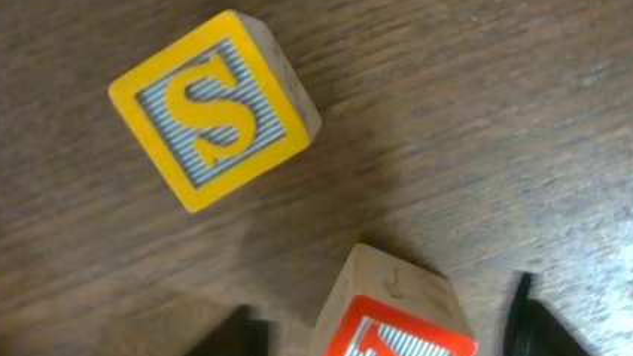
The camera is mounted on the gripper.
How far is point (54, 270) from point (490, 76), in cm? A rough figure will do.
~13 cm
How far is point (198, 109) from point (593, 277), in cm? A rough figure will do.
~11 cm
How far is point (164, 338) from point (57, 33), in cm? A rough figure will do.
~9 cm
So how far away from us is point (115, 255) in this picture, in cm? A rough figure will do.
~14 cm
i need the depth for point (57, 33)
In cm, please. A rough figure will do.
~13 cm
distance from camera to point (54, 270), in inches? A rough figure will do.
~6 in
